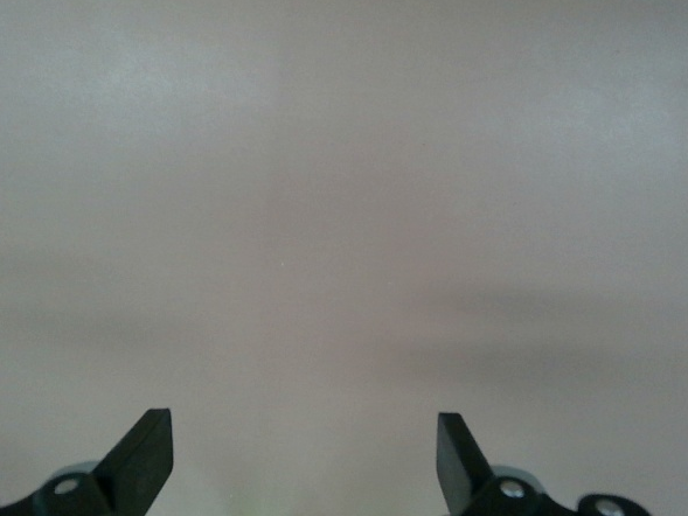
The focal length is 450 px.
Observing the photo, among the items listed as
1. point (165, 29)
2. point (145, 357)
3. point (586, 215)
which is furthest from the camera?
point (145, 357)

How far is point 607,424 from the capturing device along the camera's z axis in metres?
0.583

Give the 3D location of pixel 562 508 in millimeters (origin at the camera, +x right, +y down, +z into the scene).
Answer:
(51, 59, 106)

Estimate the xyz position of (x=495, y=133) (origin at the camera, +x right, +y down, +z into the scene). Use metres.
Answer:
(0.175, -0.143, 0.520)

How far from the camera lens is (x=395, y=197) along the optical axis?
53.5cm

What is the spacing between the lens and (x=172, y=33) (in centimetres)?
50.1

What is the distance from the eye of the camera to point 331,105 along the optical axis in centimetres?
51.5

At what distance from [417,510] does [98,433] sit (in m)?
0.443

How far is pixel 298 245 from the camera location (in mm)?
547

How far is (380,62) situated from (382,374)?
37.5 centimetres

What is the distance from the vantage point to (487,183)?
53.1 centimetres

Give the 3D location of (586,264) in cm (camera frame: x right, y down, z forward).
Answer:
(29.4, 0.8, 54.8)

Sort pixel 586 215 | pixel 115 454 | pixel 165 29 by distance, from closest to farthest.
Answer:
pixel 115 454 < pixel 165 29 < pixel 586 215

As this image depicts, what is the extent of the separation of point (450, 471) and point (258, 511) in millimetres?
586

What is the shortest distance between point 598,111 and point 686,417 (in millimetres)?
405

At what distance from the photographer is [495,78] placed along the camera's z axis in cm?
50.8

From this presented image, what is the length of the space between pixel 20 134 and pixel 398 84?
0.447 meters

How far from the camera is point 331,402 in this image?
585 mm

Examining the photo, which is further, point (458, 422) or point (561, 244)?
point (561, 244)

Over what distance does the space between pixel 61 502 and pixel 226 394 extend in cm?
50.9

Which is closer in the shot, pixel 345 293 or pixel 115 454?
pixel 115 454

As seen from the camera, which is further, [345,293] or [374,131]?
[345,293]

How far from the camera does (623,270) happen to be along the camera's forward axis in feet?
1.799
